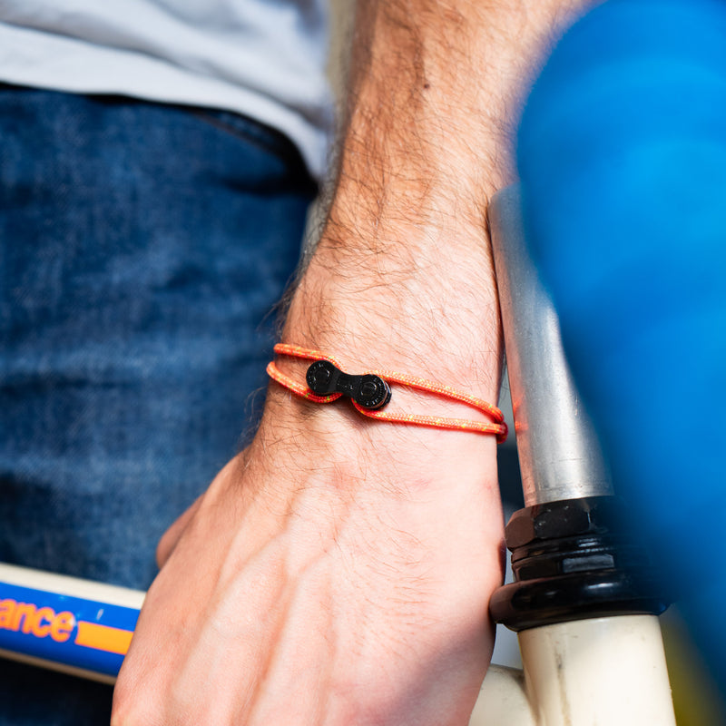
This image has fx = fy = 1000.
| the orange cord bracelet distance to camera | 9.9 inches |
| the grey metal tube depth (from camera) | 9.3 inches |
| the orange cord bracelet tip-to-tip length | 2.4 inches |
